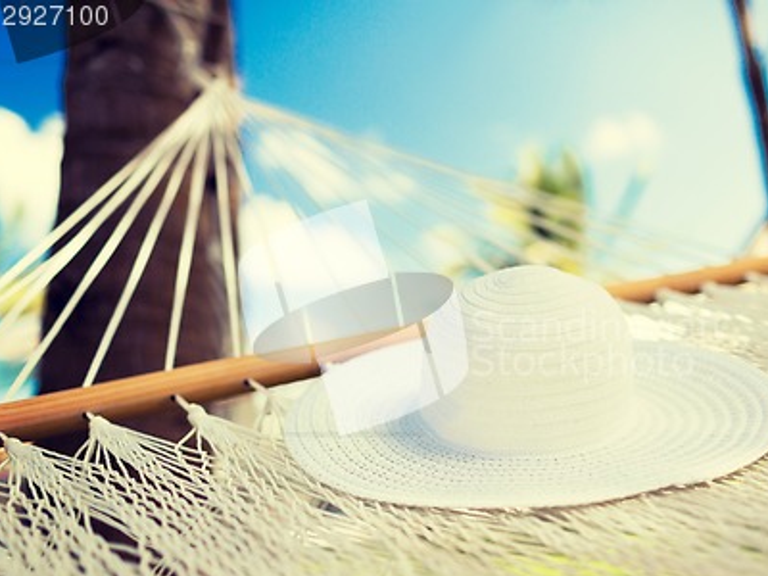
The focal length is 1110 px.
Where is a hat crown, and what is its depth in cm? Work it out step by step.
Position in the image: (536, 365)
Edges: (469, 448), (601, 288)
Size in the image = √((601 − 469)² + (448 − 288)²) = 207 px
True size ≈ 16.6 cm
Distance = focal length × true size ÷ size in the image = 1110 × 16.6 ÷ 207 = 89.0 cm
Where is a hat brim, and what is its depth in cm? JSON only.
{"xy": [634, 461], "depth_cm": 86.1}
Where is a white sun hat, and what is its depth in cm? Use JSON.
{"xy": [546, 409], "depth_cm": 88.2}
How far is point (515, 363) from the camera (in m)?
0.881
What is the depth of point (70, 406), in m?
0.990
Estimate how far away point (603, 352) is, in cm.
88.8
